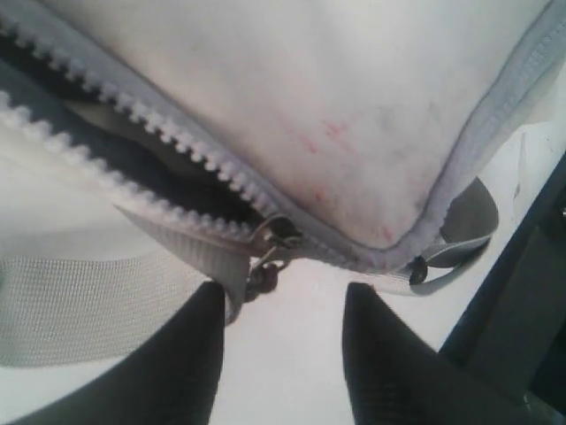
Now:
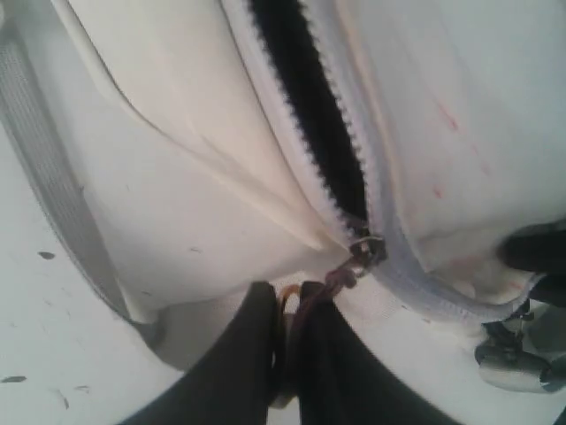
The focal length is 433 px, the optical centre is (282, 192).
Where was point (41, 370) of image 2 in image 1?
out of view
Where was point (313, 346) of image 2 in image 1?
on the gripper
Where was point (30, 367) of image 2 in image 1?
out of view
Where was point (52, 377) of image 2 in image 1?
out of view
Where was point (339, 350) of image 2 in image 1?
on the gripper
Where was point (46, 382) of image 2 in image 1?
out of view
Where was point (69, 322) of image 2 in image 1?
out of view
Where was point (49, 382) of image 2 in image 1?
out of view
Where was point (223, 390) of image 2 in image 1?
on the gripper
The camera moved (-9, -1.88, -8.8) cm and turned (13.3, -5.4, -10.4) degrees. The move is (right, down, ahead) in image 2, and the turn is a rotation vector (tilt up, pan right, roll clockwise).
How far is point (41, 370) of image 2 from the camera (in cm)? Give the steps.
Same point in image 1: out of view, so can't triangulate
Depth ~ 19.4 cm
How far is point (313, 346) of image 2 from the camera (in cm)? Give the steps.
Same point in image 1: it moves with the camera, so can't triangulate
Depth ~ 8.6 cm
